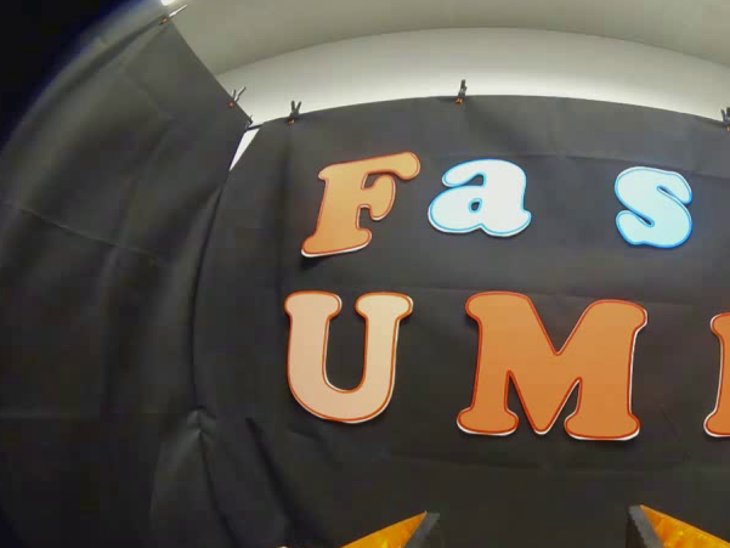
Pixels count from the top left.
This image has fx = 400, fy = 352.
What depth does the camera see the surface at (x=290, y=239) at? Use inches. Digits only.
40.0
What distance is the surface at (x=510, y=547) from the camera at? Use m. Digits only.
0.533
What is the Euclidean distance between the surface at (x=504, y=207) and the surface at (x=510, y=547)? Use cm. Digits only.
81.3
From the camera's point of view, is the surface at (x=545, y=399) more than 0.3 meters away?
Yes.
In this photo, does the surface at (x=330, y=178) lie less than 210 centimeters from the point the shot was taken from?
Yes.
